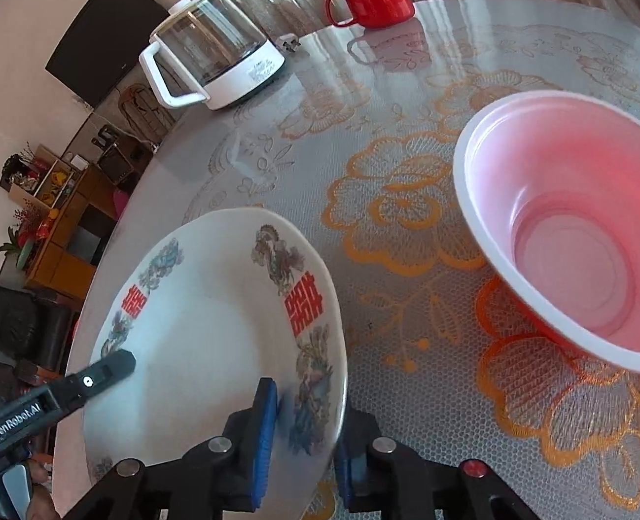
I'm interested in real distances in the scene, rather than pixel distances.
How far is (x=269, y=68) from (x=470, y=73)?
10.10 inches

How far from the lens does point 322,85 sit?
288mm

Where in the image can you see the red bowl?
(593,238)

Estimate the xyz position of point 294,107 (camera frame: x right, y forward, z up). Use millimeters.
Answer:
(-23, 284, 158)

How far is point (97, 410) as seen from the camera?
5.59 inches

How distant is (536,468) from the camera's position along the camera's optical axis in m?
0.070

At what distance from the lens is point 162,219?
0.296 meters

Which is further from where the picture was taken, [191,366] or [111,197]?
[111,197]

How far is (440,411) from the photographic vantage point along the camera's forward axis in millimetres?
100

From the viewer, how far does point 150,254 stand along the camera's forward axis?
192mm

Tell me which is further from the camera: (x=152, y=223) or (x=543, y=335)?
(x=152, y=223)

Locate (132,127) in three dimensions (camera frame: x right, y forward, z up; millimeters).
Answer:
(-1311, 1752, 1020)

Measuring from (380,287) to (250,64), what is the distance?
34.7cm

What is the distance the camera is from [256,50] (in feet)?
1.068

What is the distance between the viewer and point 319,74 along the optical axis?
31.0 cm

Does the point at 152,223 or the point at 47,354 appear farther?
the point at 47,354

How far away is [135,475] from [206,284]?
13.2 cm

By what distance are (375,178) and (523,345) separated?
0.124 meters
